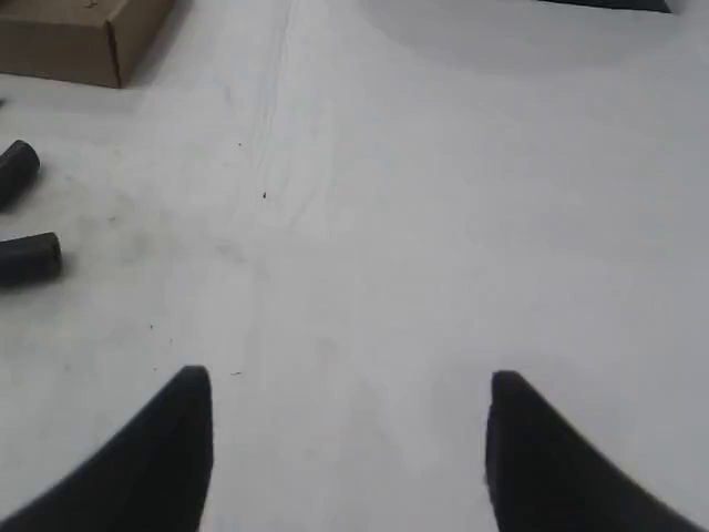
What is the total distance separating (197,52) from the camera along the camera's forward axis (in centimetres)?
38.6

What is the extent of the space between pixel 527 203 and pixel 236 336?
0.177 meters

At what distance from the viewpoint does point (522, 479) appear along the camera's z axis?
0.102 m

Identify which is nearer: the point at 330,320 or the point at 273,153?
the point at 330,320

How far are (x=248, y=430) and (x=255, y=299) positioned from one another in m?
0.060

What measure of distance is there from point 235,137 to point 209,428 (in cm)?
23.9

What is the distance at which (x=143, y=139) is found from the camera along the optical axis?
317mm

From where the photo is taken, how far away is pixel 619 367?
0.791 ft

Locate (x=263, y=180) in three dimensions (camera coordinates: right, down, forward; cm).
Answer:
(-5.2, -3.4, 30.2)

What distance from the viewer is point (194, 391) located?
0.106 metres

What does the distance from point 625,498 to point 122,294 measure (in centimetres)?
21.0

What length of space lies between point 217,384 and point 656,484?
0.171 m

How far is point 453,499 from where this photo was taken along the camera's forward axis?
193 mm

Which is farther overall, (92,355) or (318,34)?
(318,34)

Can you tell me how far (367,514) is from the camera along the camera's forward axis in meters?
0.185

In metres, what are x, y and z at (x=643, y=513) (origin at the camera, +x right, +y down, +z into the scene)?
(0.039, 0.037, 0.076)

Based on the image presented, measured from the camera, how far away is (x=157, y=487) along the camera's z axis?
8.6cm

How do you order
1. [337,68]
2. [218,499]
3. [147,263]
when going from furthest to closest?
[337,68], [147,263], [218,499]

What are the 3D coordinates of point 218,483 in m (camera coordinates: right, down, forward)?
(-0.047, 0.082, 0.188)

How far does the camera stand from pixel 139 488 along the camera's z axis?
8.1 centimetres

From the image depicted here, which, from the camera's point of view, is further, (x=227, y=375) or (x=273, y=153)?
(x=273, y=153)

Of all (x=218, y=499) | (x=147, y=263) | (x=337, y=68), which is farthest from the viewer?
(x=337, y=68)

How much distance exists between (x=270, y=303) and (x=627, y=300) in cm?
17.1
